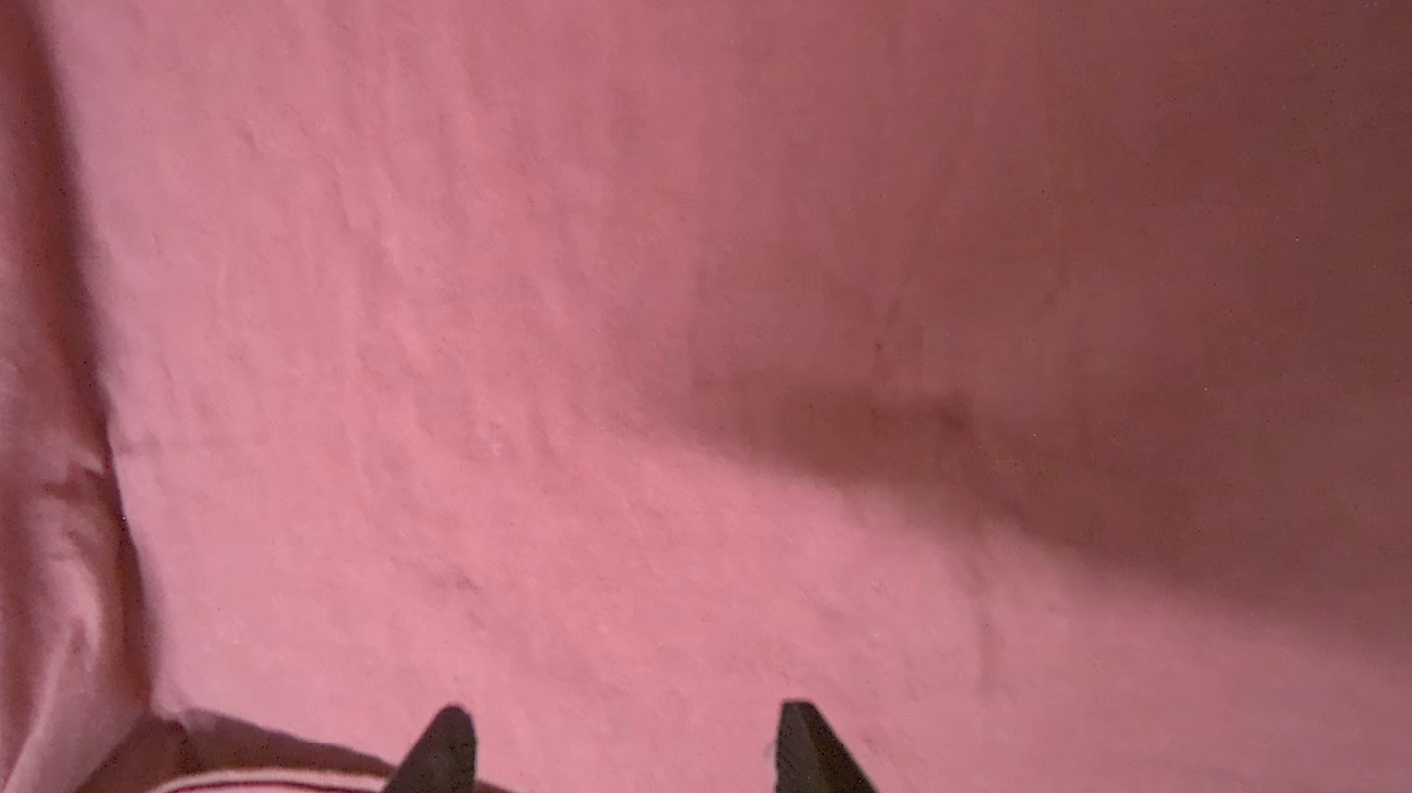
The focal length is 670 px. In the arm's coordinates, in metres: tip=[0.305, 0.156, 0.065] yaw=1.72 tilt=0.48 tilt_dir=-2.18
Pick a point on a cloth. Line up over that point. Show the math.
Cloth: pixel (691, 253)
Spot straight below the gripper: (703, 572)
Gap right in the image ≈ -0.002 m
Gap up in the image ≈ 0.065 m
Image right, in the arm's axes = (cos(yaw), sin(yaw)) = (cos(1.72), sin(1.72)) = (-0.149, 0.989)
Image up, in the arm's axes = (-sin(yaw), cos(yaw)) = (-0.989, -0.149)
Move = gap right × image right + gap up × image up = -0.002 × (-0.149, 0.989) + 0.065 × (-0.989, -0.149) = (-0.064, -0.012) m
Goal = tip + move = (0.305, 0.156) + (-0.064, -0.012) = (0.241, 0.144) m
Distance to move = √((-0.064)² + (-0.012)²) = 0.065 m
Lined up before moving (within 0.02 m)? 0.065 ≥ 0.02, so no
